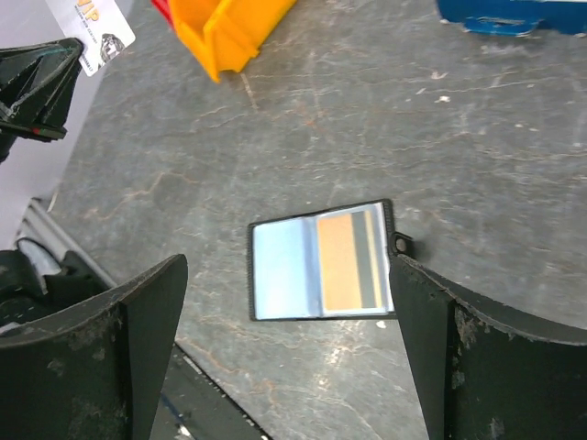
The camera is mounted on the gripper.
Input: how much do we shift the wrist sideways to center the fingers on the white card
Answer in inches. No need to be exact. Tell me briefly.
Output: Maybe 6in left.
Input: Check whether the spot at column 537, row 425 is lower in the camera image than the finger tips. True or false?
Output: True.
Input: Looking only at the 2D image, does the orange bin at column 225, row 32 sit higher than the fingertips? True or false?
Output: True.
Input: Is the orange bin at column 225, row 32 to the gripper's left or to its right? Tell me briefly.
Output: From what I can see, left.
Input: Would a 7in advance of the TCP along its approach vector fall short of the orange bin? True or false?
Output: True
